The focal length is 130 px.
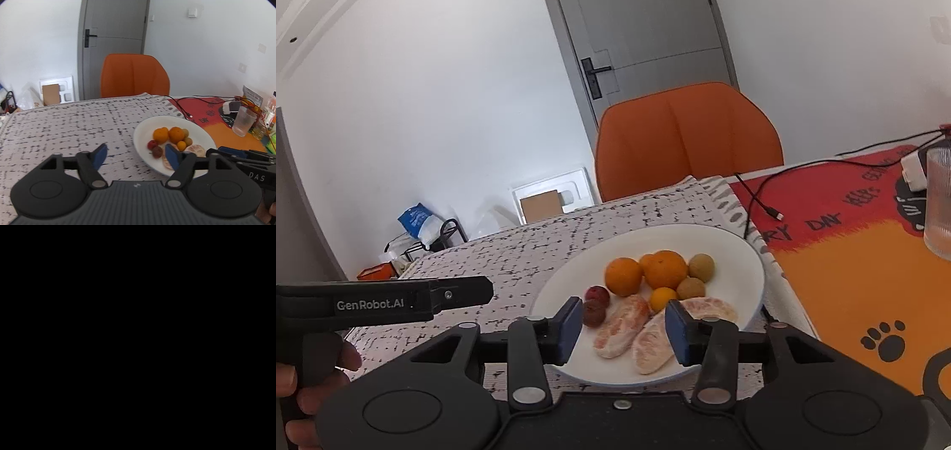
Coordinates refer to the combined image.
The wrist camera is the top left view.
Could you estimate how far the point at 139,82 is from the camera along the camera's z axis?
2.681 ft

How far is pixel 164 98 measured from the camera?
0.55 metres

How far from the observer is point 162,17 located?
1120 millimetres

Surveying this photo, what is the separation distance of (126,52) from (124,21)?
0.43 meters

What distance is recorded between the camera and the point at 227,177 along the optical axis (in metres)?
0.05

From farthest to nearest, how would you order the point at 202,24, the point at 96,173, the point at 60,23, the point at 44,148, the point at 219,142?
the point at 60,23
the point at 202,24
the point at 219,142
the point at 44,148
the point at 96,173

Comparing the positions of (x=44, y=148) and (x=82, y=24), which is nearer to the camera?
(x=44, y=148)

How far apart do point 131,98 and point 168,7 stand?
1.24 meters

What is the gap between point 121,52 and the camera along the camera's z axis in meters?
1.53

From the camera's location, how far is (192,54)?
0.91 metres

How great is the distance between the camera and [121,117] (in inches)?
15.54

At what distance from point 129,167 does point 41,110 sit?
0.38 meters

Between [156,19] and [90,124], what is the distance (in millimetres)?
1526

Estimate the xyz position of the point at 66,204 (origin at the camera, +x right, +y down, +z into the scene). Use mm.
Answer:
(-31, 39, 40)

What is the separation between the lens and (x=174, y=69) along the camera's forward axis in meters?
1.16

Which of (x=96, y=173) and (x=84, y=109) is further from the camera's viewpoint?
(x=84, y=109)

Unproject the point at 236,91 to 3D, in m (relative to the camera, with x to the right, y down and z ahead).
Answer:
(0.635, -0.150, 0.631)
